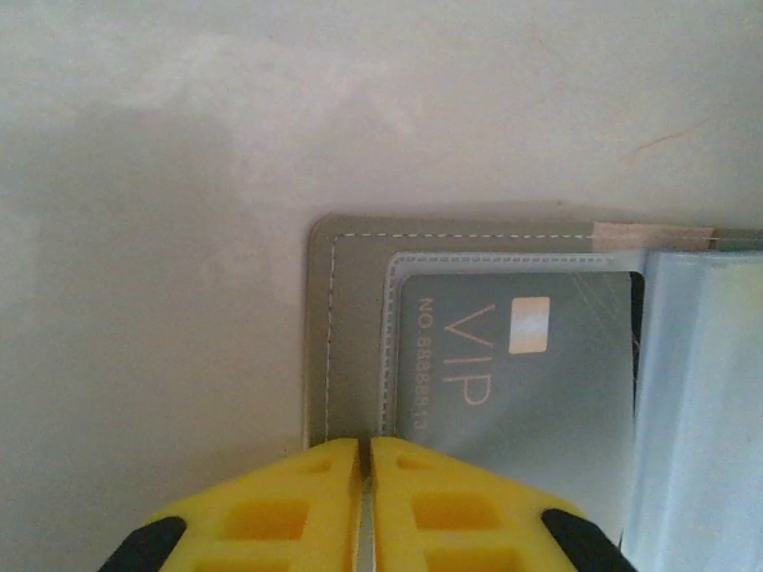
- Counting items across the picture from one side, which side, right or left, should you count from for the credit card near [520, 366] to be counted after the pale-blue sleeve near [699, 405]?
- Right
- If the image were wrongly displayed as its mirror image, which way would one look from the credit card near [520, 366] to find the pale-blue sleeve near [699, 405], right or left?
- Left
